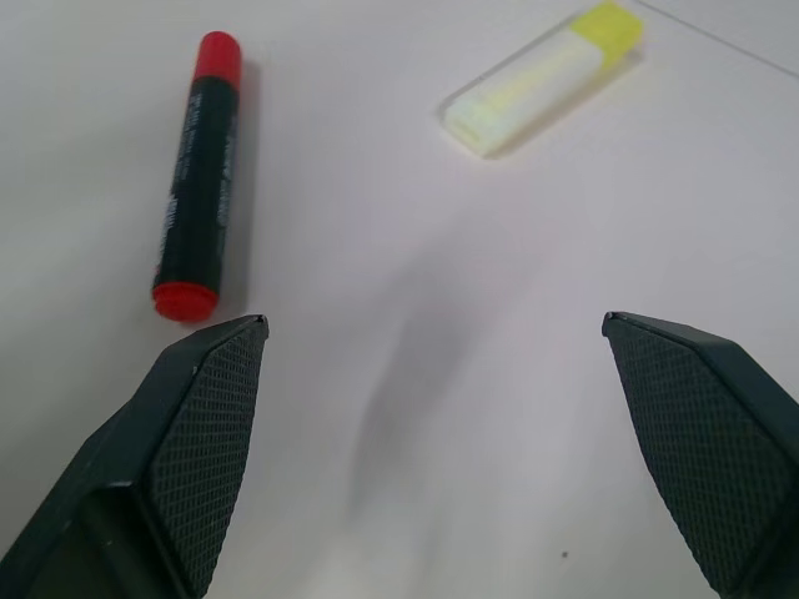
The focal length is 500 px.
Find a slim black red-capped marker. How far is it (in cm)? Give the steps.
Location: (195, 227)
Opposite edges: (175, 171), (231, 182)
Apparent span = sqrt((231 - 175)**2 + (182 - 171)**2) = 57 px
True span ~ 1.7 cm
Distance = focal length * true span / apparent span = 500 * 1.7 / 57 = 14.9 cm
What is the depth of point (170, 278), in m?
0.131
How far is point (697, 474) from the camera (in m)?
0.072
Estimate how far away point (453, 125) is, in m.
0.189
